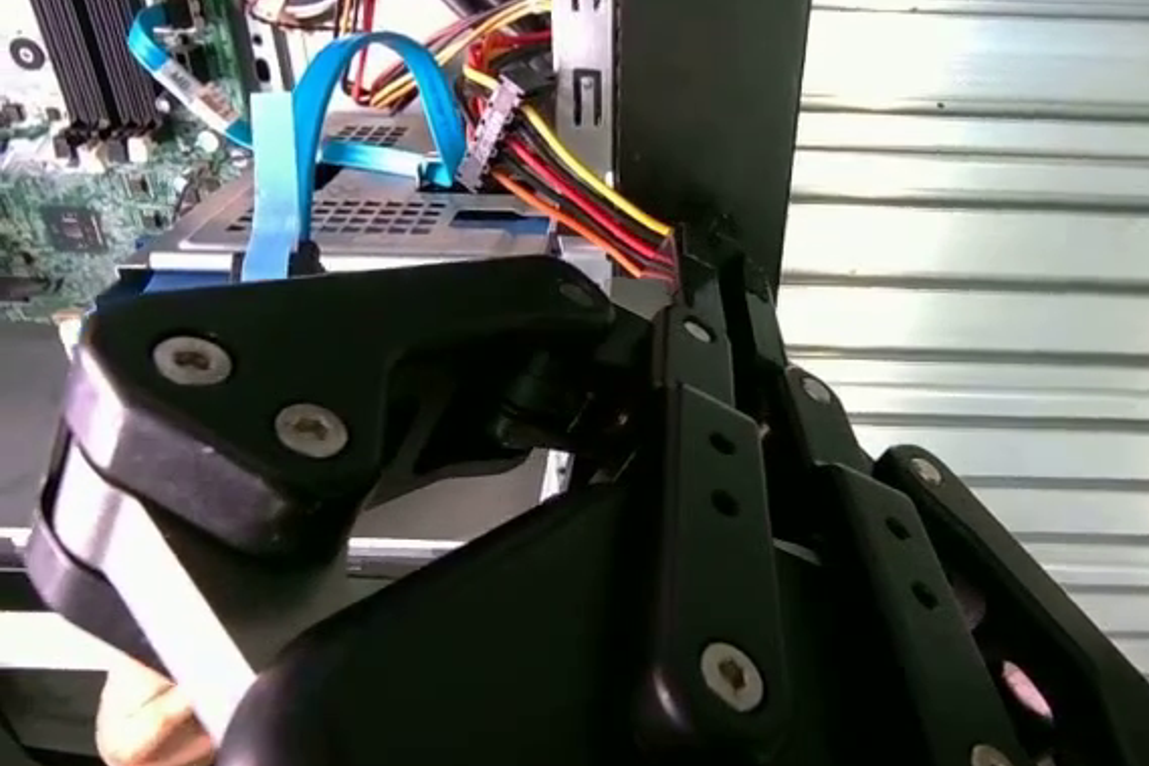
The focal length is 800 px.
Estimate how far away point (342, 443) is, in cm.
7.3
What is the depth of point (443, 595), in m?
0.069
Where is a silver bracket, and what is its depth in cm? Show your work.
Pixel: (586, 9)
Opposite edges: (554, 17), (614, 17)
Apparent size = 614 - 554 = 60 px
Physical size: about 1.2 cm
Distance = focal length * physical size / apparent size = 800 * 1.2 / 60 = 16.0 cm
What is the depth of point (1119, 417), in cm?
41.1
